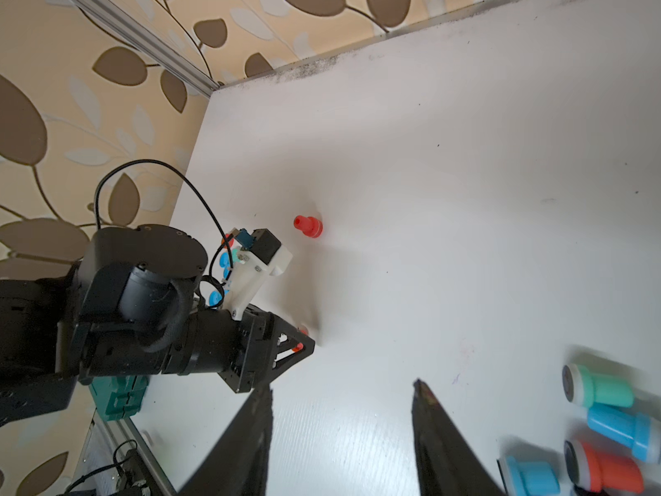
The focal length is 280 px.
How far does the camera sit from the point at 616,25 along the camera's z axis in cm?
23.6

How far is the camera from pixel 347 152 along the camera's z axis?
39.1 cm

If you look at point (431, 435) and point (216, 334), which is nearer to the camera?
point (431, 435)

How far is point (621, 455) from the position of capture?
0.598 ft

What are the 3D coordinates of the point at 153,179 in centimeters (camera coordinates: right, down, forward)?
(-43.1, -15.7, 69.6)

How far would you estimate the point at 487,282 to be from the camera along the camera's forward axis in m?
0.26

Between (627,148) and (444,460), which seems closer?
(444,460)

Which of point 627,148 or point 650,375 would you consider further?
point 627,148

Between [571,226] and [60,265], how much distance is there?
850mm

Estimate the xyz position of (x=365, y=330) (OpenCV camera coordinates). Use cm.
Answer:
(4.2, 8.8, 31.8)

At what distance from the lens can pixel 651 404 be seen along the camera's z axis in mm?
180

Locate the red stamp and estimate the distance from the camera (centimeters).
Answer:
[309, 226], 37.2 centimeters

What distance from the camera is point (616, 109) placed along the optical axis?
22.4 cm

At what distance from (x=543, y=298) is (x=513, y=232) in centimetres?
5.9

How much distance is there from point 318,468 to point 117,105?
754 mm

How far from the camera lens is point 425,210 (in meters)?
0.30

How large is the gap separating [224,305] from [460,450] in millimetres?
265

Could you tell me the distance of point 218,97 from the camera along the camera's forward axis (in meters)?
0.66
